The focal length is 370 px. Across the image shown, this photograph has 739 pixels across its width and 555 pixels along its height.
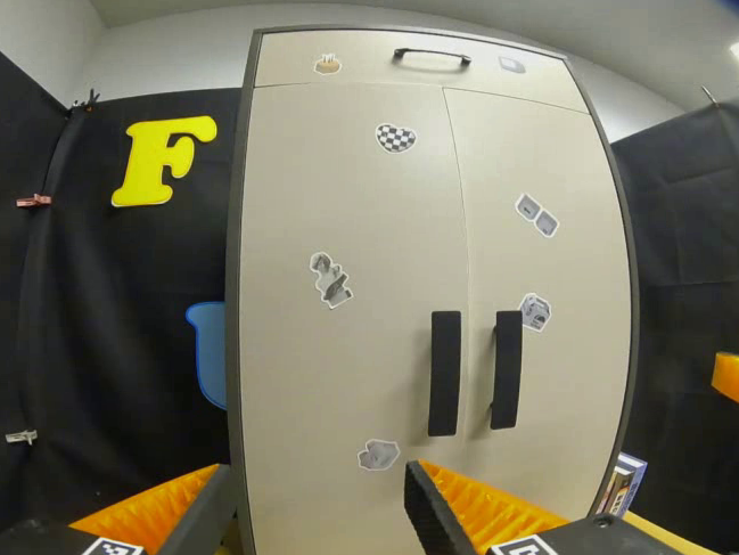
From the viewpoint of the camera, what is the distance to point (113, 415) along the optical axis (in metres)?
0.706

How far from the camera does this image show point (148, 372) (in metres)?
0.756

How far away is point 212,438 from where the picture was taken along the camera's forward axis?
2.542 ft

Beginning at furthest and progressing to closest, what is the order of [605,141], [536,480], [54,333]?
[54,333], [605,141], [536,480]

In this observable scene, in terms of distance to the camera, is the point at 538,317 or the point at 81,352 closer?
the point at 538,317

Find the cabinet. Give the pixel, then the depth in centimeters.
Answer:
(428, 223), 39.0 centimeters

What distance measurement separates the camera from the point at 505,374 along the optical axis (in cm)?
33.5

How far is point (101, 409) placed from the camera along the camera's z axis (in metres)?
0.696

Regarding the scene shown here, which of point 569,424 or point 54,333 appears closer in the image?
point 569,424

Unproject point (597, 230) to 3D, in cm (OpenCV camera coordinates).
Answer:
(29.8, -7.2, 40.3)

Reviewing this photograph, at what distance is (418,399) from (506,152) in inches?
13.68

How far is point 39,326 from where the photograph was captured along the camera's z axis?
0.636 m

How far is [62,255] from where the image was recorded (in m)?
0.704

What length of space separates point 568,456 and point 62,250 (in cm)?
117.3

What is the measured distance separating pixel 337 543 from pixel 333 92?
0.646 metres

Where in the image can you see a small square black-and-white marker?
[112, 553]

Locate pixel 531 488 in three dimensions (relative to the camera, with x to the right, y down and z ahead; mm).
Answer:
(218, 293, 356)

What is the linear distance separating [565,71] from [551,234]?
0.353m

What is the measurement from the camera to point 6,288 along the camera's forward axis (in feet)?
1.806
